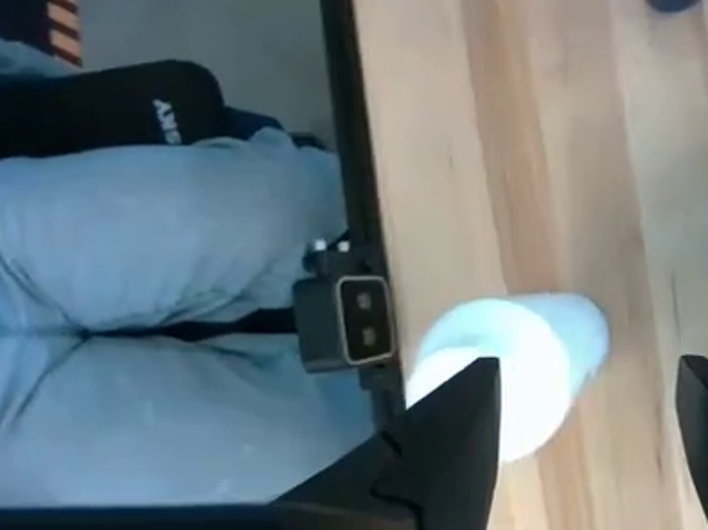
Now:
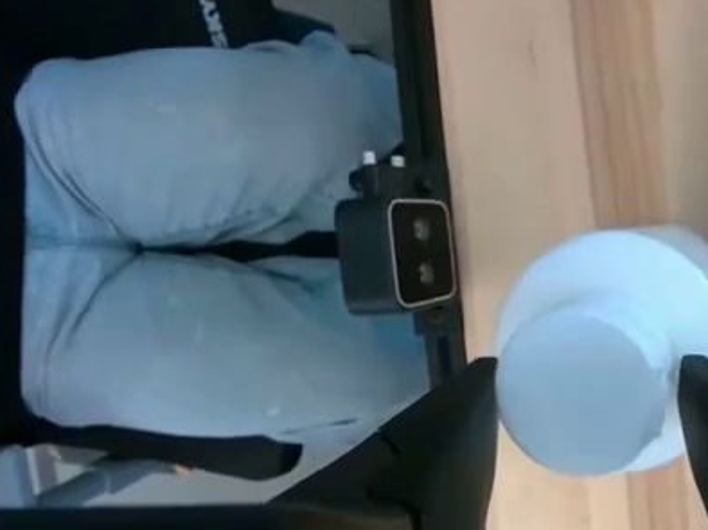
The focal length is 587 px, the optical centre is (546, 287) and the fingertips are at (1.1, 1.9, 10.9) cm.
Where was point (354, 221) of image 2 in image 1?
[308, 297]
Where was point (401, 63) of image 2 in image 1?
[343, 156]
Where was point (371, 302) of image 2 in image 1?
[323, 362]
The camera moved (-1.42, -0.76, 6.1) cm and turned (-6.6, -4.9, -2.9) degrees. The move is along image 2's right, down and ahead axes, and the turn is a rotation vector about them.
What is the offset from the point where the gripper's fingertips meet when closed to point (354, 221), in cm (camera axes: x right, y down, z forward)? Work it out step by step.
In image 1: (308, 297)
Lens distortion: small, but the parallax is too slight for a reliable depth
Depth by eye ≈ 21.8 cm
Right of the camera = (x − centre x) × depth ÷ focal length = (354 − 546) × 21.8 ÷ 587 = -7.1 cm
Down from the camera = (y − centre y) × depth ÷ focal length = (221 − 287) × 21.8 ÷ 587 = -2.5 cm
Offset = (right, down, depth) − fingertips = (-7.1, -2.5, 21.8) − (1.1, 1.9, 10.9) = (-8.2, -4.4, 10.9) cm
Would the fingertips close on that exact spot? no
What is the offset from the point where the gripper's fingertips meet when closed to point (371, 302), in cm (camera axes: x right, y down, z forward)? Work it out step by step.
In image 1: (323, 362)
Lens distortion: small
Corrected for the turn = (323, 362) rotated by (6.6, 4.9, 2.9) degrees = (378, 283)
Shift in y = 283 − 302 = -19 px
Pixels from centre = 283 − 287 = -4 px
Depth = (focal length × move down − pixels from centre × move ahead) ÷ shift = (587 × (-0.76) − (-4) × 6.1) ÷ (-19) = (-446.12 − (-24.4)) ÷ (-19) = -421.72 ÷ (-19) = 22.2 cm
Right of the camera = (x − centre x) × depth ÷ focal length = (371 − 546) × 22.2 ÷ 587 = -6.6 cm
Down from the camera = (y − centre y) × depth ÷ focal length = (302 − 287) × 22.2 ÷ 587 = 0.6 cm
Offset = (right, down, depth) − fingertips = (-6.6, 0.6, 22.2) − (1.1, 1.9, 10.9) = (-7.7, -1.3, 11.3) cm
Would the fingertips close on that exact spot? no
